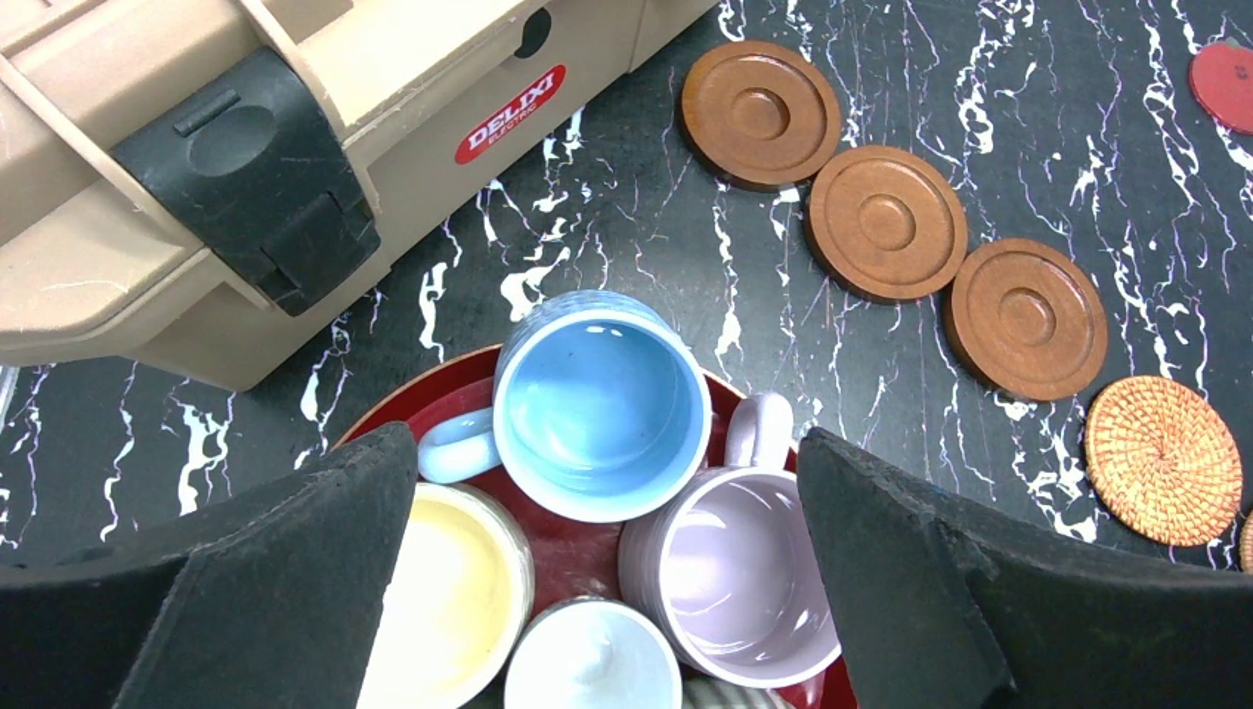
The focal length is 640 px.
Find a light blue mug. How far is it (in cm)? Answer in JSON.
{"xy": [593, 424], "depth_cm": 33.1}
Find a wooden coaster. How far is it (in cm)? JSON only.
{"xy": [885, 222], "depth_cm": 41.6}
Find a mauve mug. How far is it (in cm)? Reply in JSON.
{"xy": [720, 576], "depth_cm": 33.4}
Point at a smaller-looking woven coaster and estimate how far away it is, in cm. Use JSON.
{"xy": [1159, 443], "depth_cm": 40.1}
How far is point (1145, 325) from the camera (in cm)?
42.9
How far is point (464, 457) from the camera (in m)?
0.269
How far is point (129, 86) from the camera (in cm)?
15.2
